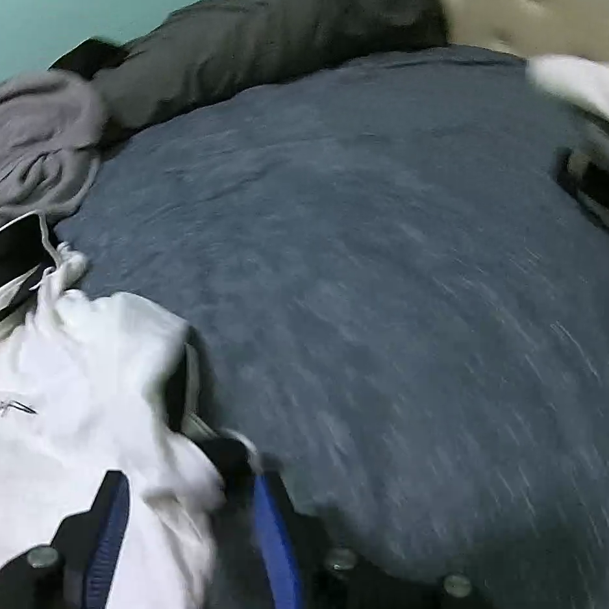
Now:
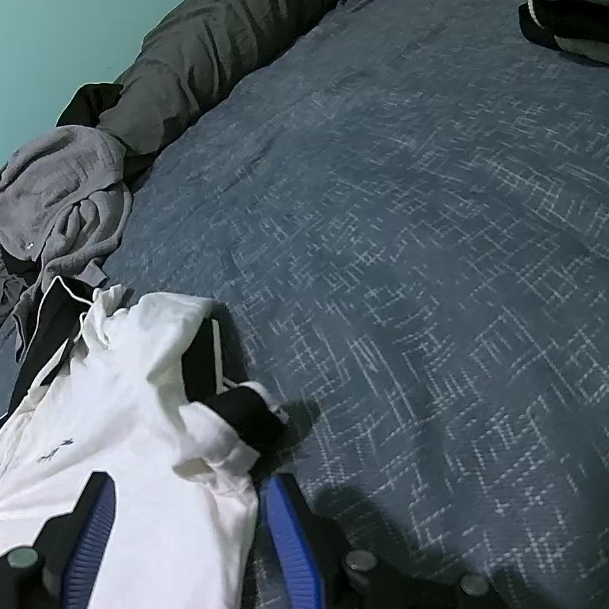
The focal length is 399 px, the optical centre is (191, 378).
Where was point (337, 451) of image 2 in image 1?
hidden
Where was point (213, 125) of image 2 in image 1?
[205, 123]
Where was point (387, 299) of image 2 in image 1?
[362, 385]
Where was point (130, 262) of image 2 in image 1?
[88, 238]
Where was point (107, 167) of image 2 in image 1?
[86, 127]
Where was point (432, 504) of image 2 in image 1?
hidden
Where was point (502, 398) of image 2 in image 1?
[446, 506]
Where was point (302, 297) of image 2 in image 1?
[277, 351]
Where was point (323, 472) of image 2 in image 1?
hidden
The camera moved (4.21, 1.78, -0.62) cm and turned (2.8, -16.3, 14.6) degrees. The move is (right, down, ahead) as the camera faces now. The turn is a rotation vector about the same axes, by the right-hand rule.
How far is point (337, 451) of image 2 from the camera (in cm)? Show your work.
Match in image 1: hidden, so can't triangulate
Depth ≈ 13.6 cm
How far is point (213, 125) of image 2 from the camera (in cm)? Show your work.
Match in image 1: (205, 123)
Lens distortion: too large to triangulate
Depth ≈ 55.6 cm
